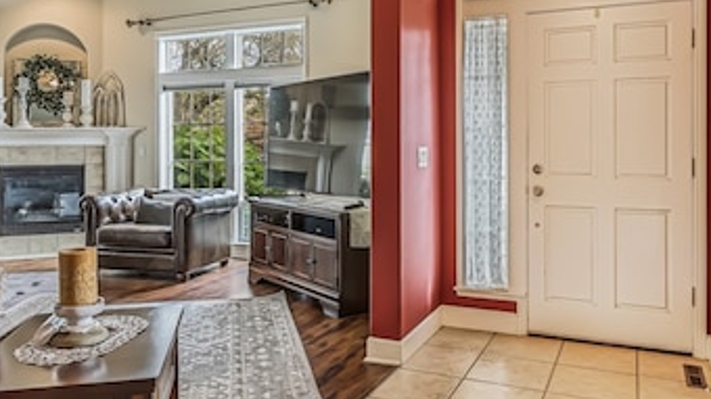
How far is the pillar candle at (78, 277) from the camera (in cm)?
172.8
